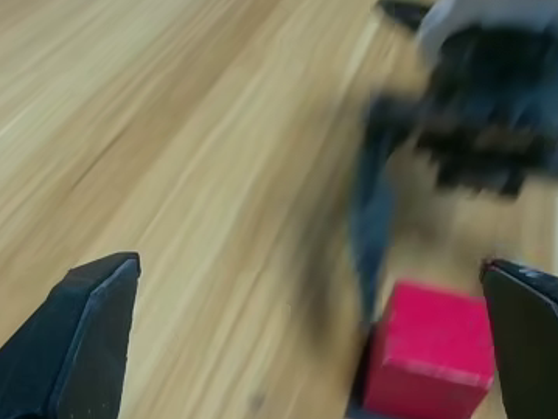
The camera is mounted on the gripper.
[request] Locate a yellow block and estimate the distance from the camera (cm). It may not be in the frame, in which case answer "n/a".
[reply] n/a
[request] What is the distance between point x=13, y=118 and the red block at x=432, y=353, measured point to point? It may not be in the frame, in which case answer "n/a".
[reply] 27.8 cm
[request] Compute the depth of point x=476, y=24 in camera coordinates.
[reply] 26.7 cm
